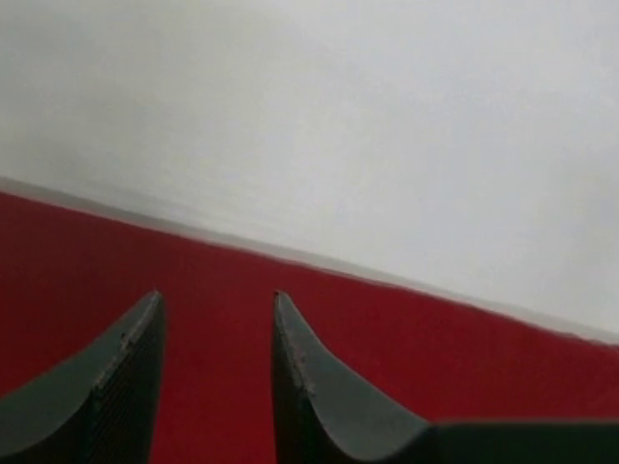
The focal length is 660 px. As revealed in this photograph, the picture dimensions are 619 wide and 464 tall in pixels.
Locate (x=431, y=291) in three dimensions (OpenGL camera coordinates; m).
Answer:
(0.055, -0.027, -0.305)

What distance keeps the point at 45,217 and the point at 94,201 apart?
0.62 inches

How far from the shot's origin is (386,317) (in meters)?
0.29

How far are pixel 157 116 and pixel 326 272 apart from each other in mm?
96

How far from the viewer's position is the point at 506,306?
1.120 ft

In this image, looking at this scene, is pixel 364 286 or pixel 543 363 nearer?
pixel 364 286

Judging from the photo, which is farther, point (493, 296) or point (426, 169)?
point (493, 296)

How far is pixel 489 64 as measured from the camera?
0.28m

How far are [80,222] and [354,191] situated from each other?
0.11 metres

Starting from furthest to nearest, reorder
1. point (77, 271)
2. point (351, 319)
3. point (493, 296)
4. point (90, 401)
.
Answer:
point (493, 296) → point (351, 319) → point (77, 271) → point (90, 401)

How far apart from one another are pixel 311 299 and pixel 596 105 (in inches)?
7.12

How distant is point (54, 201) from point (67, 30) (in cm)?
5.0

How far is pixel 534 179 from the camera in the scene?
0.32 metres

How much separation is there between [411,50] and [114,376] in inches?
7.78

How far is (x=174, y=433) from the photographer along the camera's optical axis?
0.784ft

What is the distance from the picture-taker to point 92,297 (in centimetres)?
20.6

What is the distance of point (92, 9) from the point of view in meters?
0.18

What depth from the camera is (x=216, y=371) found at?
0.24 metres

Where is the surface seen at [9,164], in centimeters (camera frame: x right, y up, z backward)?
(-8.6, 2.0, -18.1)

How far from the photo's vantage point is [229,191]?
227 millimetres

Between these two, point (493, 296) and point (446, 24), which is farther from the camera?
point (493, 296)

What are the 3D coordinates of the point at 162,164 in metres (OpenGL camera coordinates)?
(-0.048, 0.022, -0.209)

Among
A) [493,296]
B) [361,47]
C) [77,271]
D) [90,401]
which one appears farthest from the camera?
[493,296]
